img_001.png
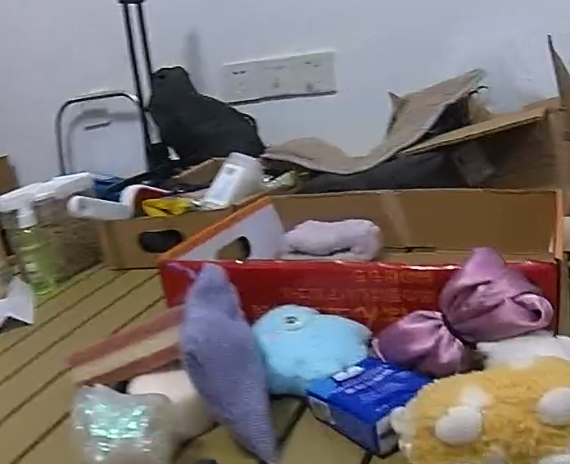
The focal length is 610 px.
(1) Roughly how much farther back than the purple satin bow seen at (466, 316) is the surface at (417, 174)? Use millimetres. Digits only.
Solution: 349
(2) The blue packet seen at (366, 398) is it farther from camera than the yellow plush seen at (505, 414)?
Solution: yep
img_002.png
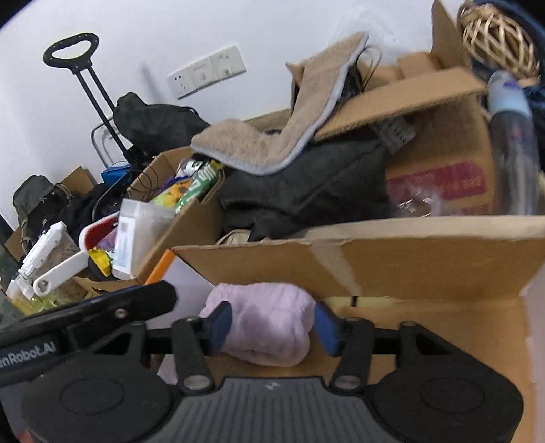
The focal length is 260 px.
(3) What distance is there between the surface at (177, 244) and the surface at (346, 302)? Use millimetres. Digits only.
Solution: 181
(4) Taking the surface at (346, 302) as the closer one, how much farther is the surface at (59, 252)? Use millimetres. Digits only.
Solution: 122
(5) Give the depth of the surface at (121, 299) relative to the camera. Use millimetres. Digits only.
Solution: 103
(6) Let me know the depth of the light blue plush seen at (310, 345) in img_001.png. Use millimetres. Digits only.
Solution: 410
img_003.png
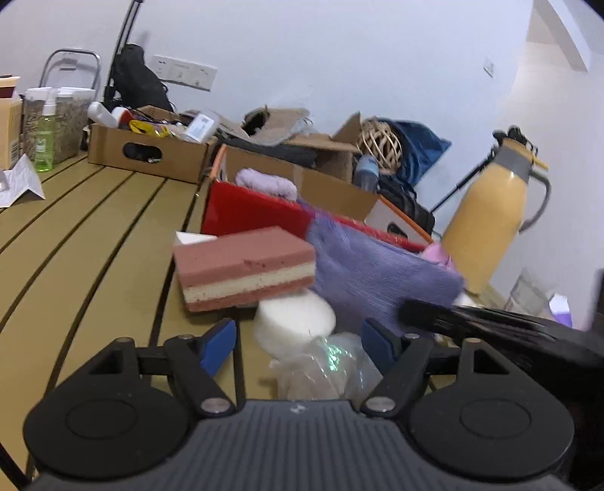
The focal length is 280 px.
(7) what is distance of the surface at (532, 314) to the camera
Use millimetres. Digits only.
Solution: 369
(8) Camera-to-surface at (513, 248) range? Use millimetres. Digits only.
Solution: 1868
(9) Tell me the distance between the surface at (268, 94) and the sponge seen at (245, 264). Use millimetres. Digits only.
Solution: 943
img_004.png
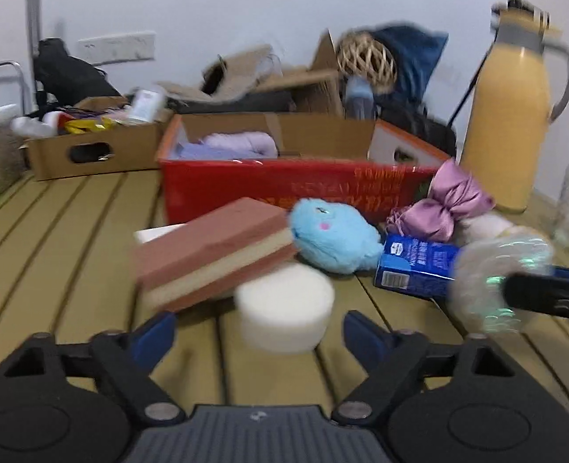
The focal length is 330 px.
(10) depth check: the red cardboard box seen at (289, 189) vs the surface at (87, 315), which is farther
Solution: red cardboard box seen at (289, 189)
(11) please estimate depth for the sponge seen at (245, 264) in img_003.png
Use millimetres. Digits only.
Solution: 189
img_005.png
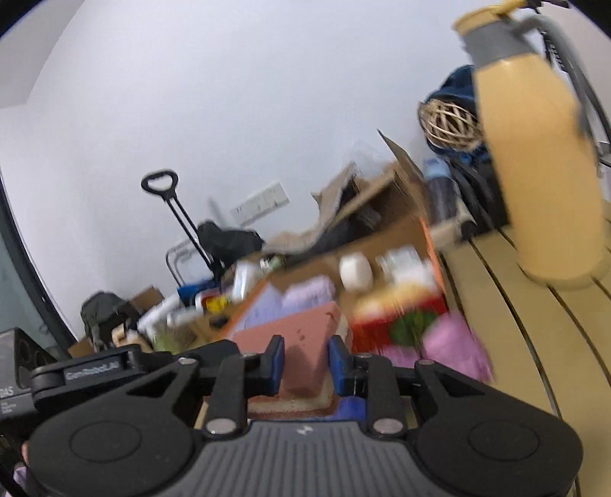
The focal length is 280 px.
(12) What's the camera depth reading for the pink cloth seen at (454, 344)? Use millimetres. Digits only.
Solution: 212
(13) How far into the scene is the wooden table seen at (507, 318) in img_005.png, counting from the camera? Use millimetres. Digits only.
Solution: 250
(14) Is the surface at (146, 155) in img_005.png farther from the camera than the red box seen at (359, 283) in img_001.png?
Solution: yep
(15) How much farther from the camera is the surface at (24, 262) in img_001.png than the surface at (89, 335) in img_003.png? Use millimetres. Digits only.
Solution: 608
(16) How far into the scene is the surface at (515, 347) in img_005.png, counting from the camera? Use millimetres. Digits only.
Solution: 213
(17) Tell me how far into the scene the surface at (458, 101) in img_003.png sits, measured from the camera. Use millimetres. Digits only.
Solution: 1053
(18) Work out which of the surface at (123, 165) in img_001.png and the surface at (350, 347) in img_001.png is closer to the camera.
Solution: surface at (350, 347) in img_001.png
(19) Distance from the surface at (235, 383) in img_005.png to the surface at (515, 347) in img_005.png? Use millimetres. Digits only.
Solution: 263
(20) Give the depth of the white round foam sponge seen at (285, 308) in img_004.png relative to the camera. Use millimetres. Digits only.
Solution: 188
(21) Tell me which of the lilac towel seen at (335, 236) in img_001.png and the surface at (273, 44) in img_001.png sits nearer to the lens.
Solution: lilac towel seen at (335, 236) in img_001.png
